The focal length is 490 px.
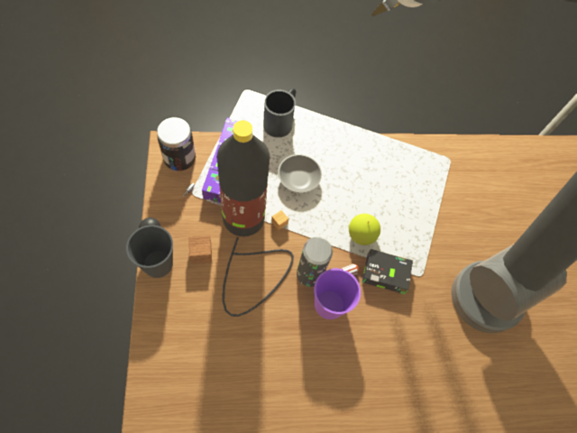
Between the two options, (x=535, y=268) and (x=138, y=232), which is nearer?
(x=535, y=268)

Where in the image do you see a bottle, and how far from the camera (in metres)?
(242, 179), 0.787 metres

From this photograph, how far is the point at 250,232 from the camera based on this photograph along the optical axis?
981 mm

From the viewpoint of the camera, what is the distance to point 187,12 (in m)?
2.156

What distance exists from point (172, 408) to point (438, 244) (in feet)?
2.004

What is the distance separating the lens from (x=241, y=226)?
0.951 m

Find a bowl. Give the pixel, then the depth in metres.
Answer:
[299, 173], 1.065 metres

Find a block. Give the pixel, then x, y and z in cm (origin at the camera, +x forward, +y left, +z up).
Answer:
[279,219], at (98.9, 1.7, -0.6)

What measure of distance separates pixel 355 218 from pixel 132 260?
0.432 meters

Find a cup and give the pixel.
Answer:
(335, 293)

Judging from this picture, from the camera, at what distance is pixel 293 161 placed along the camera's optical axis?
3.497 feet

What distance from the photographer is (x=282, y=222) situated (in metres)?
0.987

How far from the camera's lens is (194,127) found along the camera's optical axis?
1893mm

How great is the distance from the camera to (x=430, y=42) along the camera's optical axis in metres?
2.192

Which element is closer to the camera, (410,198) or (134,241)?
(134,241)

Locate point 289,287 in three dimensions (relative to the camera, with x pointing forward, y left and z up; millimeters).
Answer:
(958, -3, -139)

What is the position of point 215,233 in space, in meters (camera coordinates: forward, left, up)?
(0.995, 0.148, -0.034)

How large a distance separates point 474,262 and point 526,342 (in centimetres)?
17.8

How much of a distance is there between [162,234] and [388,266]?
1.439 feet

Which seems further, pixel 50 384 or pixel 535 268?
pixel 50 384

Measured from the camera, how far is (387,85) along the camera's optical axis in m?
2.064
